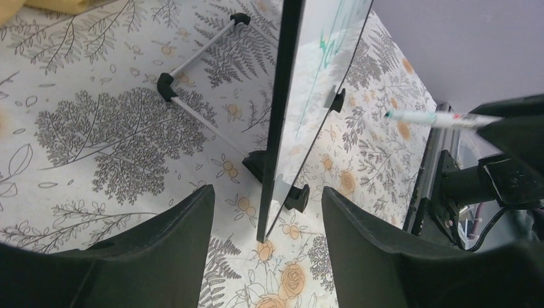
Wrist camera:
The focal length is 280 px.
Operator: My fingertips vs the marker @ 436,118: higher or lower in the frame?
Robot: lower
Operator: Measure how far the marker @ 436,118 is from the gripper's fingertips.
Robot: 11.6 centimeters
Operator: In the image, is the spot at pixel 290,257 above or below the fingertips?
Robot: below
